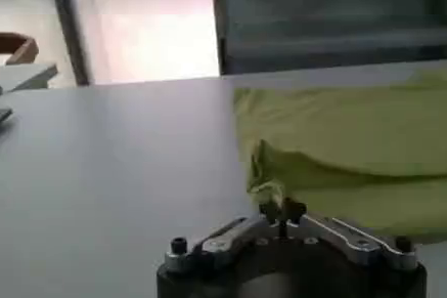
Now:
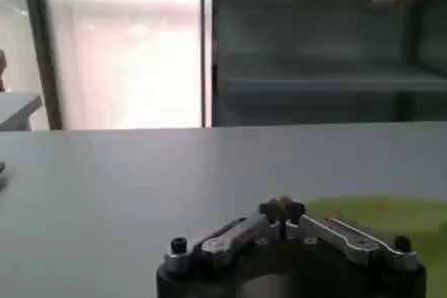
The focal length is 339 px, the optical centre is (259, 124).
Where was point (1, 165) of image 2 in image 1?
[8, 110]
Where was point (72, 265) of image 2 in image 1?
[55, 175]
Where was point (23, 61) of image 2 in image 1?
[53, 49]
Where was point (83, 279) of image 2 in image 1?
[62, 183]
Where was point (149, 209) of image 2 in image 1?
[132, 136]
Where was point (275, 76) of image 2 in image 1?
[287, 40]
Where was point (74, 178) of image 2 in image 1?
[71, 118]
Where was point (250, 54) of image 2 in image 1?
[264, 23]
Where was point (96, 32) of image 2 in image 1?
[117, 15]
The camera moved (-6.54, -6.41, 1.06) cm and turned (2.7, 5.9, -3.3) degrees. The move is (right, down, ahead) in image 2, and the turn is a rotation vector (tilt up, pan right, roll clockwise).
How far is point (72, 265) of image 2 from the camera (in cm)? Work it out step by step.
Same point in image 1: (55, 175)
Lens distortion: small
With the camera's turn undone = (55, 175) rotated by (-2.7, -5.9, 3.3) degrees = (-1, 182)
Shift in y = 182 − 265 = -83 px
Pixels from centre = 182 − 124 = 58 px
Depth = (focal length × move down − pixels from centre × move ahead) ÷ shift = (339 × (-6.41) − 58 × 1.06) ÷ (-83) = (-2172.99 − 61.48) ÷ (-83) = -2234.47 ÷ (-83) = 26.9 cm
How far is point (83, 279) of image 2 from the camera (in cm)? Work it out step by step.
Same point in image 1: (62, 183)
Lens distortion: small
With the camera's turn undone = (62, 183) rotated by (-2.7, -5.9, 3.3) degrees = (6, 191)
Shift in y = 191 − 279 = -88 px
Pixels from centre = 191 − 124 = 67 px
Depth = (focal length × move down − pixels from centre × move ahead) ÷ shift = (339 × (-6.41) − 67 × 1.06) ÷ (-88) = (-2172.99 − 71.02) ÷ (-88) = -2244.01 ÷ (-88) = 25.5 cm
